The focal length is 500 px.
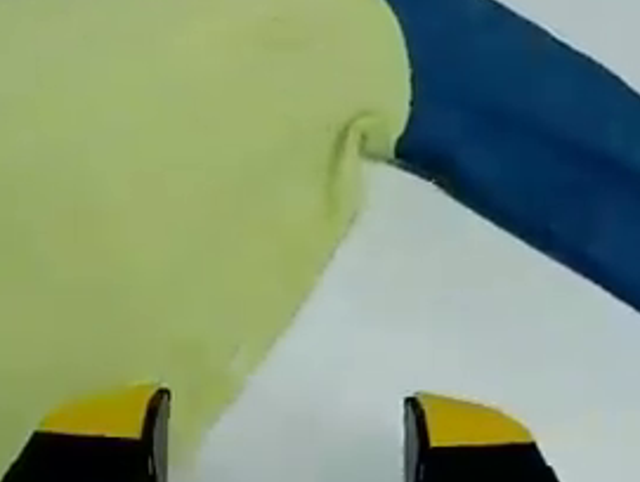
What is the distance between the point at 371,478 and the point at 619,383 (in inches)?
3.59

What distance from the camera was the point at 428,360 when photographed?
15.9 centimetres

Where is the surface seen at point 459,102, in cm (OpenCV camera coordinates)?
(6.6, -6.3, 22.2)

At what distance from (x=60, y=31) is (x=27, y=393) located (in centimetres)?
23.0

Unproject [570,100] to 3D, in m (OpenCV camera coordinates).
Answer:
(0.128, -0.066, 0.224)

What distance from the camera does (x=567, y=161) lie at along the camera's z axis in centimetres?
20.2

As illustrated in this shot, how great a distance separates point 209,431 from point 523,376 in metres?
0.102

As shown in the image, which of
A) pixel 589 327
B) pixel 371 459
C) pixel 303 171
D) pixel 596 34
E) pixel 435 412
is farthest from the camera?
pixel 596 34

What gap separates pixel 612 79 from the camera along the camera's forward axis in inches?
9.25

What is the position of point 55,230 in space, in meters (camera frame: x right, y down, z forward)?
(-0.106, -0.002, 0.182)

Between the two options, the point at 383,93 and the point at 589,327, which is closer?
the point at 589,327

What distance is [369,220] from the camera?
0.190 m

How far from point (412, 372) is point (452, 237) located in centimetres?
5.5

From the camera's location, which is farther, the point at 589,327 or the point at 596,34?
the point at 596,34

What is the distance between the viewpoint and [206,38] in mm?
252

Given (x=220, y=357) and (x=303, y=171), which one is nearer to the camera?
(x=220, y=357)

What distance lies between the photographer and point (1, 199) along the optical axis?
7.50 inches

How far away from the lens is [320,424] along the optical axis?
0.148 metres

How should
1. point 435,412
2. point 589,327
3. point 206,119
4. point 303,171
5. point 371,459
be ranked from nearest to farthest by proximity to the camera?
point 435,412, point 371,459, point 589,327, point 303,171, point 206,119

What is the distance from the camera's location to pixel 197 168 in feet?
0.654

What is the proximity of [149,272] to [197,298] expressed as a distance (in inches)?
0.85

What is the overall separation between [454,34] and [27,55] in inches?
10.05

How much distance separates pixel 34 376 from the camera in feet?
0.489
